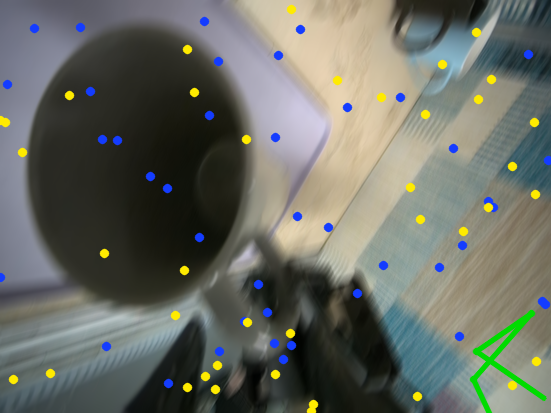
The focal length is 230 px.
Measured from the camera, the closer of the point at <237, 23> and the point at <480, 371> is the point at <237, 23>.
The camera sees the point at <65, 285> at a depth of 8 in.
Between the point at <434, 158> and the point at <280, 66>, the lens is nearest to the point at <280, 66>.
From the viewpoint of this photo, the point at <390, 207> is 29 in away.
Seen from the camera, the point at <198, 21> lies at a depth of 7 in.
